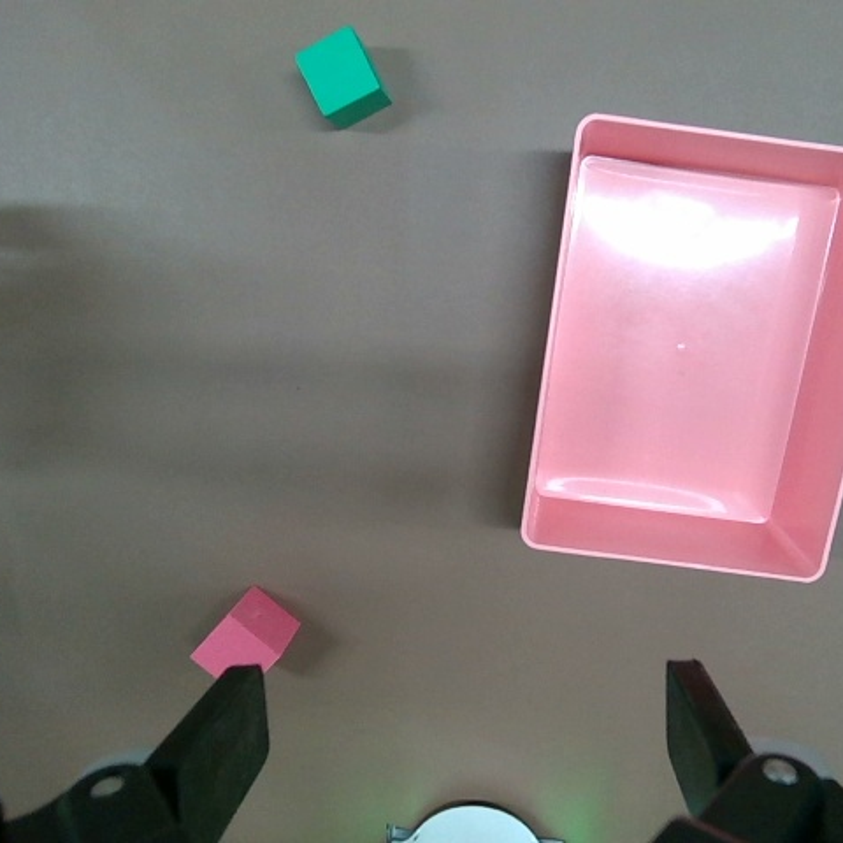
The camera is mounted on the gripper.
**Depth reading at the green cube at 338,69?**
~511 mm

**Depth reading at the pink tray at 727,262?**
~579 mm

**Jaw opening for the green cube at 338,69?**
~50 mm

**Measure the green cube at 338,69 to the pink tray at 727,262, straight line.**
~349 mm

